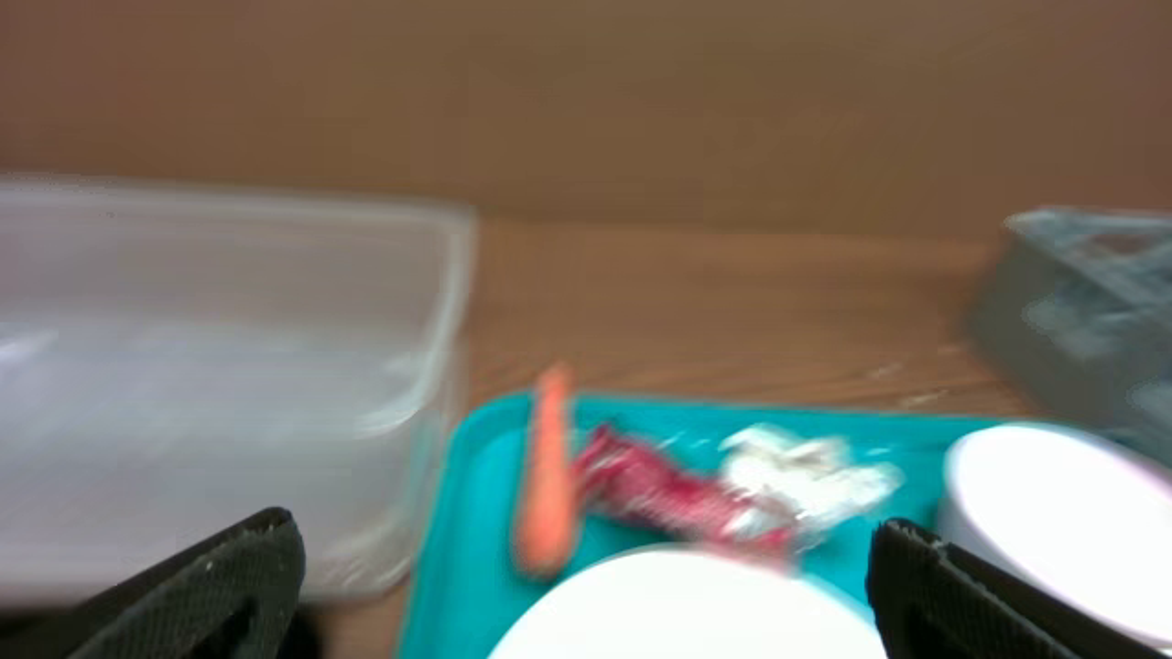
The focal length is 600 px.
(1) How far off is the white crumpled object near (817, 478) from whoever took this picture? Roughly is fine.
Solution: roughly 288 mm
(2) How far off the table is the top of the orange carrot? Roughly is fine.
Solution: roughly 33 mm
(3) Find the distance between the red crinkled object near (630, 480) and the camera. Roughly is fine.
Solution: roughly 299 mm
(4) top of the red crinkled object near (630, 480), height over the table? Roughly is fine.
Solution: roughly 33 mm
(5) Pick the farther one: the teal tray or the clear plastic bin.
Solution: the clear plastic bin
